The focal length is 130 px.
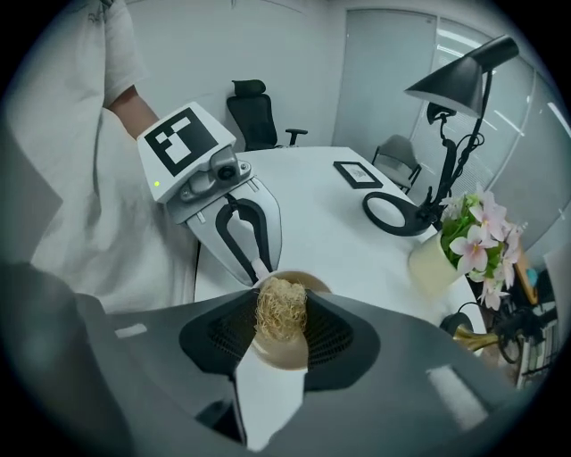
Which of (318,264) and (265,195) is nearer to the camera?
(265,195)

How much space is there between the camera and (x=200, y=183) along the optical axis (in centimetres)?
11.3

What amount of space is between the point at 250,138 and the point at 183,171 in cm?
128.9

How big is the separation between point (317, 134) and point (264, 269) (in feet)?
7.18

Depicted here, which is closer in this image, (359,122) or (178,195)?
(178,195)

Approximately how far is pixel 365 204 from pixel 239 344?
1.167ft

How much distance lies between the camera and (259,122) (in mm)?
1118

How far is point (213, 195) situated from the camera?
5.07 inches

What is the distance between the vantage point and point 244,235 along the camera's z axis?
10.01 inches

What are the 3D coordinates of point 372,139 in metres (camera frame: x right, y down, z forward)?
(1.162, -1.122, 1.426)

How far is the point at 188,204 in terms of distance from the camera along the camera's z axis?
119 mm

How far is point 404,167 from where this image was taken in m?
1.21

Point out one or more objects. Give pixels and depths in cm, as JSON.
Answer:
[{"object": "loofah scrubber", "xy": [281, 311], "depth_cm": 9.1}]

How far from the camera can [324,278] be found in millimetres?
202

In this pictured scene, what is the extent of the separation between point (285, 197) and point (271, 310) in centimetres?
27.0

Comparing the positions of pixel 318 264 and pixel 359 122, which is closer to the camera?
pixel 318 264

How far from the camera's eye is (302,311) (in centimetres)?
9.1

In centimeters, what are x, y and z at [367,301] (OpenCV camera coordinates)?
(13.0, 12.1, 17.6)
